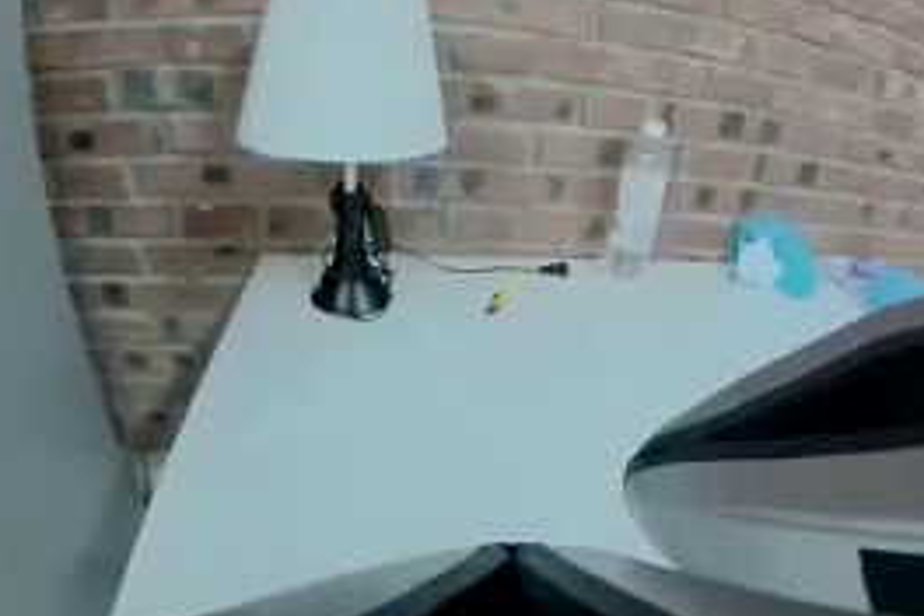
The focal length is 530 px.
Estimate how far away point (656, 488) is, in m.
0.112
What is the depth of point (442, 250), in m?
0.766
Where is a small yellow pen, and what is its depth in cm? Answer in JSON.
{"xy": [495, 302], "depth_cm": 65.2}
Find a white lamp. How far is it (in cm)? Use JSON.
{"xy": [344, 117], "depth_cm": 44.8}
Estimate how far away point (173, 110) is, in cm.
59.9
